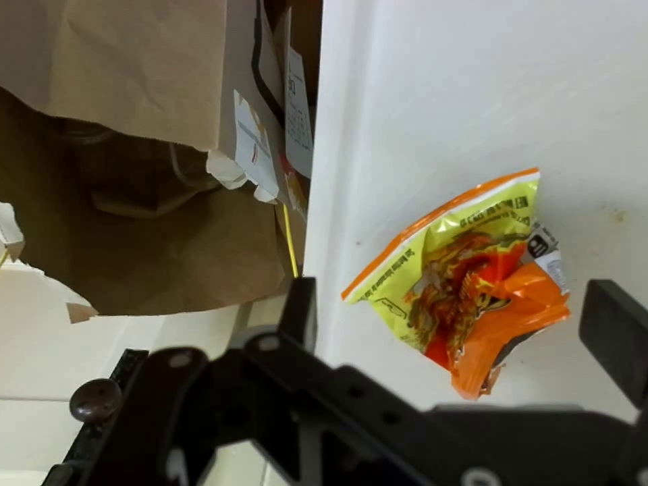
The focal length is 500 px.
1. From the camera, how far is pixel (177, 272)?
58.4 cm
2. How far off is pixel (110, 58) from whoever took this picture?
35.8 cm
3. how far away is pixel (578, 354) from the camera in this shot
31.7 cm
